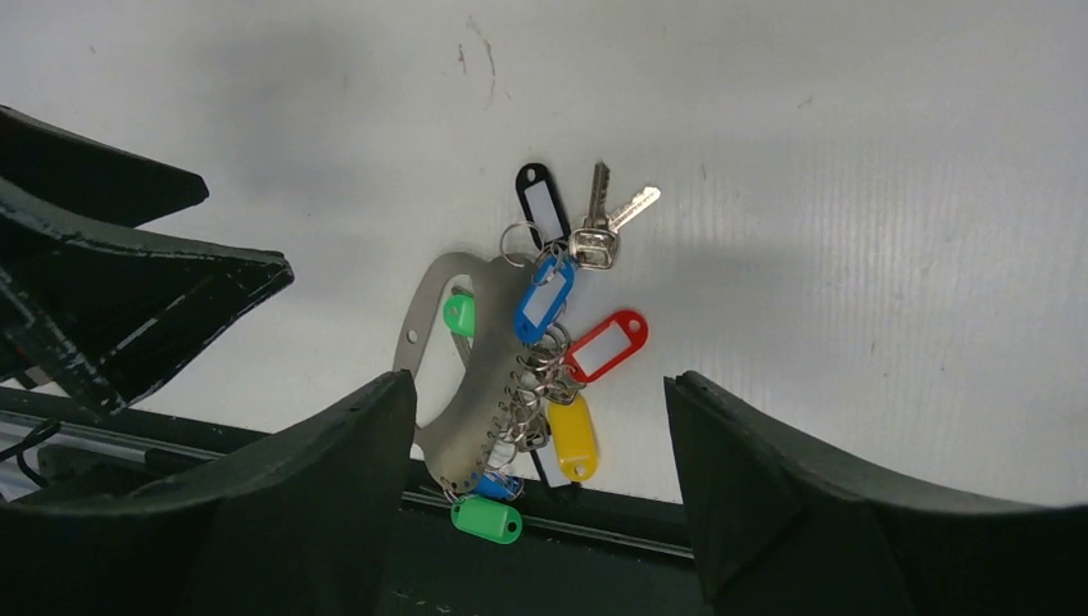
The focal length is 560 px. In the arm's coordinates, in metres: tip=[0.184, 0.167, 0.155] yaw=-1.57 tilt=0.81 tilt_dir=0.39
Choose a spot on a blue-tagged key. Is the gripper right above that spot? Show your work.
Blue-tagged key: at (553, 281)
Going straight down, the gripper lands at: (649, 310)
Offset right in the image ≈ -0.045 m
Offset up in the image ≈ 0.015 m
Image right, in the arm's axes = (cos(yaw), sin(yaw)) = (cos(-1.57), sin(-1.57)) = (0.001, -1.000)
Image up, in the arm's axes = (-sin(yaw), cos(yaw)) = (1.000, 0.001)
Move = offset right × image right + offset up × image up = -0.045 × (0.001, -1.000) + 0.015 × (1.000, 0.001) = (0.015, 0.045) m
New position = tip + move = (0.184, 0.167) + (0.015, 0.045) = (0.199, 0.212) m
Length of the move = √(0.015² + 0.045²) = 0.047 m
Lined up (within 0.02 m)? 0.047 ≥ 0.02, so no
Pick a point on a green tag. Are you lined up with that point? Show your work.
Green tag: at (481, 516)
Going straight down, the gripper lands at: (649, 310)
Offset right in the image ≈ -0.099 m
Offset up in the image ≈ -0.131 m
Image right, in the arm's axes = (cos(yaw), sin(yaw)) = (cos(-1.57), sin(-1.57)) = (0.001, -1.000)
Image up, in the arm's axes = (-sin(yaw), cos(yaw)) = (1.000, 0.001)
Move = offset right × image right + offset up × image up = -0.099 × (0.001, -1.000) + (-0.131) × (1.000, 0.001) = (-0.131, 0.099) m
New position = tip + move = (0.184, 0.167) + (-0.131, 0.099) = (0.053, 0.266) m
Length of the move = √((-0.131)² + 0.099²) = 0.164 m
Lined up (within 0.02 m)? 0.164 ≥ 0.02, so no
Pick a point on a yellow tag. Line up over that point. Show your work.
Yellow tag: at (572, 426)
Going straight down, the gripper lands at: (649, 310)
Offset right in the image ≈ -0.039 m
Offset up in the image ≈ -0.065 m
Image right, in the arm's axes = (cos(yaw), sin(yaw)) = (cos(-1.57), sin(-1.57)) = (0.001, -1.000)
Image up, in the arm's axes = (-sin(yaw), cos(yaw)) = (1.000, 0.001)
Move = offset right × image right + offset up × image up = -0.039 × (0.001, -1.000) + (-0.065) × (1.000, 0.001) = (-0.065, 0.039) m
New position = tip + move = (0.184, 0.167) + (-0.065, 0.039) = (0.119, 0.206) m
Length of the move = √((-0.065)² + 0.039²) = 0.076 m
Already lined up (within 0.02 m)? 0.076 ≥ 0.02, so no
